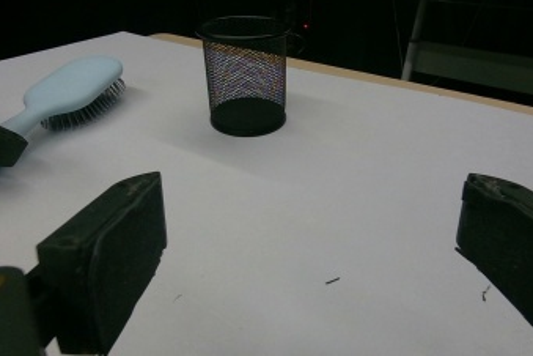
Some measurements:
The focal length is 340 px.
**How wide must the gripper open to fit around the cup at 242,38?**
Looks like 75 mm.

